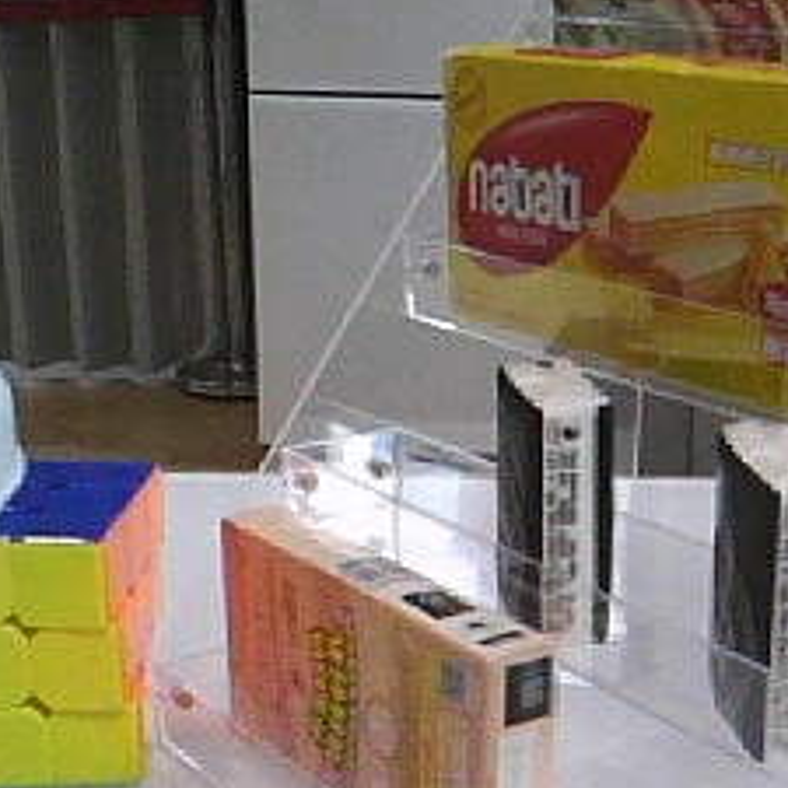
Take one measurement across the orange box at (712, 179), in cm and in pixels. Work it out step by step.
Actual size ≈ 9.1 cm
Endpoints: (698, 385), (721, 64)
Size in pixels = √((721 − 698)² + (385 − 64)²) = 322 px
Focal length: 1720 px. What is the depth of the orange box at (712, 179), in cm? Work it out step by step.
Depth = focal length × actual size / size in pixels = 1720 × 9.1 / 322 = 48.6 cm
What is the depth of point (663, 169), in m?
0.506
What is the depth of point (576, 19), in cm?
58.4
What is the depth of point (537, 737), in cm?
48.6
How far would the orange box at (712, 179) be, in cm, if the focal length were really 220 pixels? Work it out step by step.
Depth = focal length × actual size / size in pixels = 220 × 9.1 / 322 = 6.2 cm
